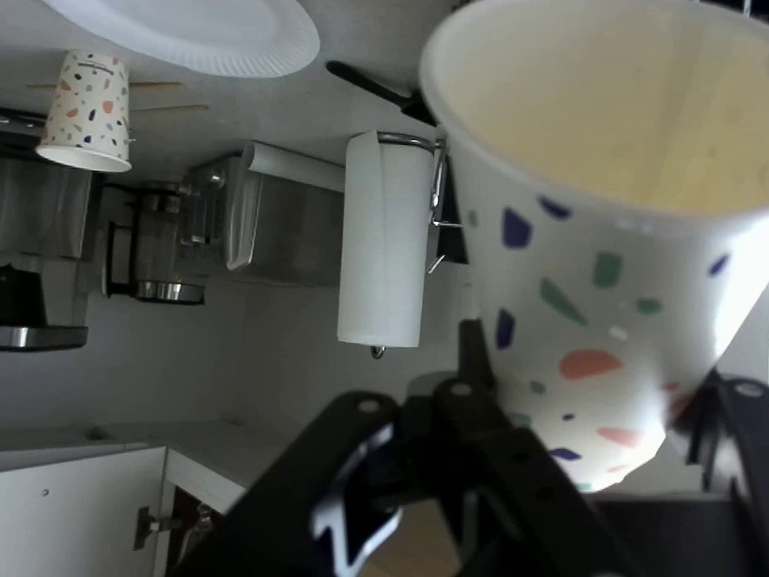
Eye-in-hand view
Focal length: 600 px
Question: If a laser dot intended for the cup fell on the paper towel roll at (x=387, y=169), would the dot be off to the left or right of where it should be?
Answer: right

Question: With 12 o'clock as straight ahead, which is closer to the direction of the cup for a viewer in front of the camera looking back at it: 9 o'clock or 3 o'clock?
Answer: 3 o'clock

